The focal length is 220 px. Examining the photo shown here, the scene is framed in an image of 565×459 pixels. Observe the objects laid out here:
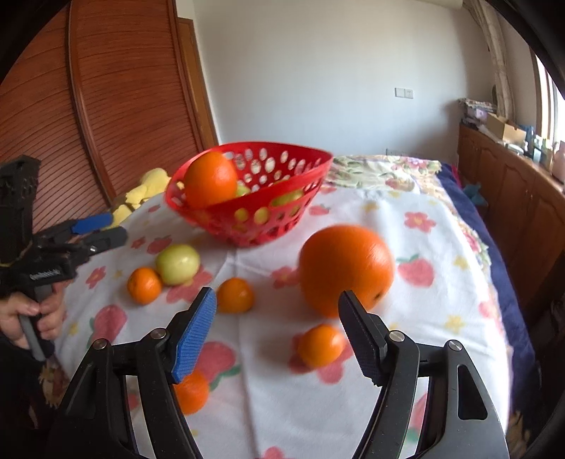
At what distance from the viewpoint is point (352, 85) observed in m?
1.494

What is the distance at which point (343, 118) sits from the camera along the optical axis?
5.664 ft

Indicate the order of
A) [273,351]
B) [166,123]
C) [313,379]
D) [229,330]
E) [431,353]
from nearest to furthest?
[431,353] < [313,379] < [273,351] < [229,330] < [166,123]

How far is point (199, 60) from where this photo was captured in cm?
163.3

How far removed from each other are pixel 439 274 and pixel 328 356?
164mm

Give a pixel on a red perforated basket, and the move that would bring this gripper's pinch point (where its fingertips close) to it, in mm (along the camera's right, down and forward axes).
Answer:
(300,184), offset (21, -82, 69)

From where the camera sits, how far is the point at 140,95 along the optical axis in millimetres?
757

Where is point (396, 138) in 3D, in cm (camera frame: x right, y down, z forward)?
(110.1, -87.4, 165.4)

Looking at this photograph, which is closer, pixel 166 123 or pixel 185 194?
pixel 185 194

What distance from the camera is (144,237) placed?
35.7 centimetres

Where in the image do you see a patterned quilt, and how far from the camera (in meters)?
(388, 170), 1.044 meters

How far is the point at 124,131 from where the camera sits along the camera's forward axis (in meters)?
0.736

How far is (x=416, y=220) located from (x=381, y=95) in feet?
5.969

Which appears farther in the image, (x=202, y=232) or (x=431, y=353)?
(x=202, y=232)

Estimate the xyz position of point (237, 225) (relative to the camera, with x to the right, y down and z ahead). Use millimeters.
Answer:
(-41, -8, 222)

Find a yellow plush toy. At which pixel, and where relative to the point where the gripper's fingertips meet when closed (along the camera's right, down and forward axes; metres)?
(141, 194), offset (-0.490, -0.177, 0.542)

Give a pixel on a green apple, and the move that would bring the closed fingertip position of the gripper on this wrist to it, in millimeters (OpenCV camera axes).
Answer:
[177,264], offset (-113, -2, 98)

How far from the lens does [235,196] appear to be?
290 millimetres

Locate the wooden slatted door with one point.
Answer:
(106,106)

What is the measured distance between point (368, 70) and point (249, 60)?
1.106 m

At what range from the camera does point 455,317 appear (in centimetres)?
14.9

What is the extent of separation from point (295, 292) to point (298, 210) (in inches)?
3.58
